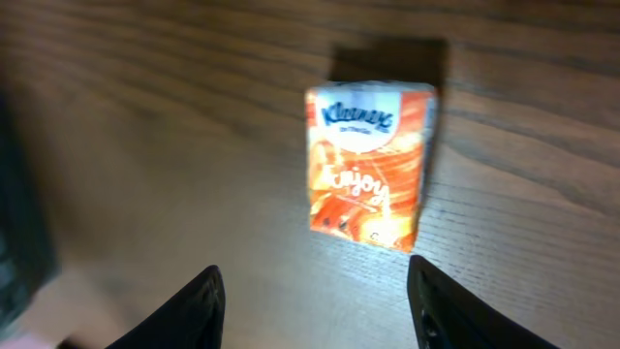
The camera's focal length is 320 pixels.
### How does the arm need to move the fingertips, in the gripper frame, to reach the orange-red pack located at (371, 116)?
I can touch the orange-red pack with my fingertips by moving 1.0 inches right, 1.5 inches up and 2.1 inches forward.

